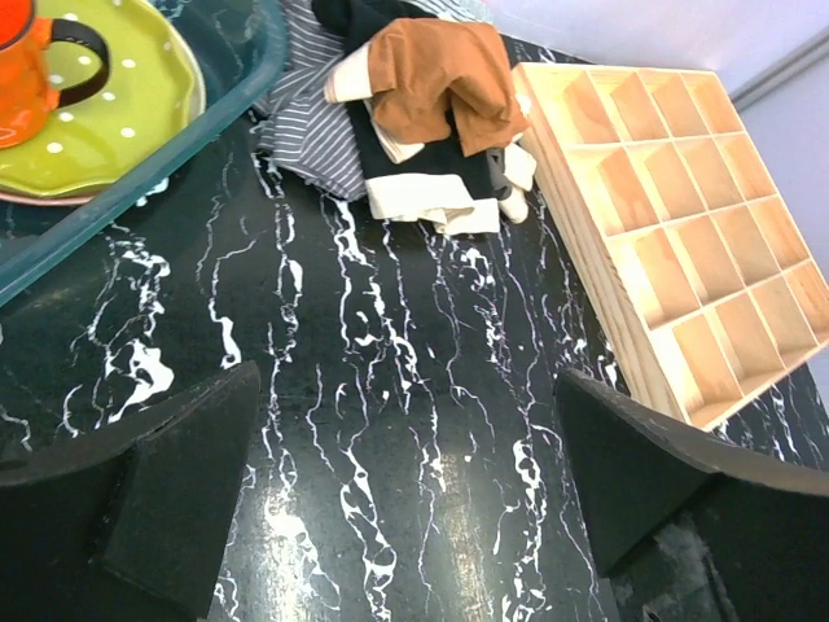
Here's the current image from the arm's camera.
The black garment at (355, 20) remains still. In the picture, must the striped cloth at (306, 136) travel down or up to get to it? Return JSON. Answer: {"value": "up"}
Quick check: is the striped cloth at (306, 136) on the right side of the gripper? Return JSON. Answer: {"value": false}
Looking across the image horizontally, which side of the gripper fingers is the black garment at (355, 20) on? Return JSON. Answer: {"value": "left"}
